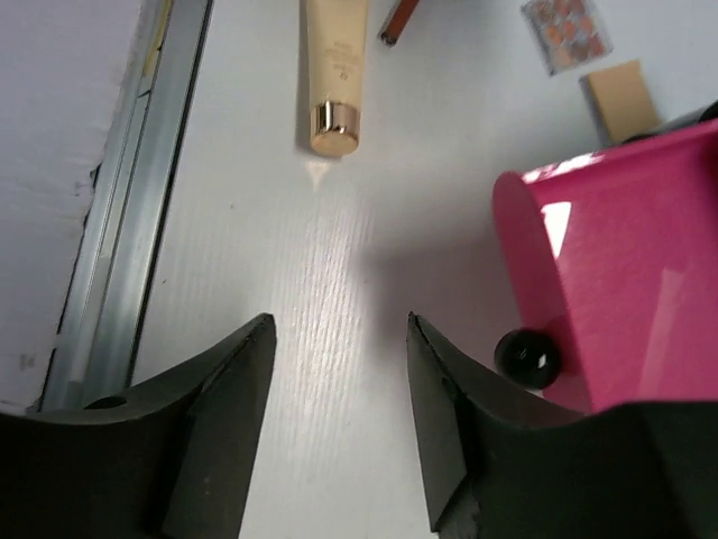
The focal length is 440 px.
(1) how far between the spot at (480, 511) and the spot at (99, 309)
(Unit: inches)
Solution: 10
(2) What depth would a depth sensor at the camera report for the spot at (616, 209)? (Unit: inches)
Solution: 8
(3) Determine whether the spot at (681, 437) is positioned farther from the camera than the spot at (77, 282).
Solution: no
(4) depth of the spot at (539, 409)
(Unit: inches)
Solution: 3
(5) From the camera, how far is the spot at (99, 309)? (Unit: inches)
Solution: 10
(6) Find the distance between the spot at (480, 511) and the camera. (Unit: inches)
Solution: 3
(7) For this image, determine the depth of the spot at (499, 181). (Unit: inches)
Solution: 9
